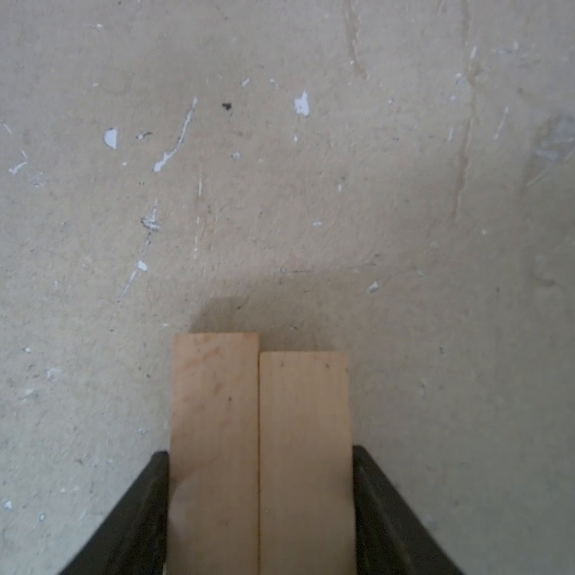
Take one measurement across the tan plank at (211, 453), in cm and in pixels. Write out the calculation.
True size ≈ 2.4 cm
Edge pixels: (169, 453), (258, 454)
Apparent size = √((258 - 169)² + (454 - 453)²) = 89 px
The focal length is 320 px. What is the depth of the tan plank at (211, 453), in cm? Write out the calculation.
Depth = focal length · true size / apparent size = 320 · 2.4 / 89 = 8.6 cm
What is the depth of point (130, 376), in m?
0.107
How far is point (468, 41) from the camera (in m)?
0.117
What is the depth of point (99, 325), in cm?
11.1
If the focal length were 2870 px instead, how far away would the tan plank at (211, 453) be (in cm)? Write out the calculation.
Depth = focal length · true size / apparent size = 2870 · 2.4 / 89 = 77.4 cm
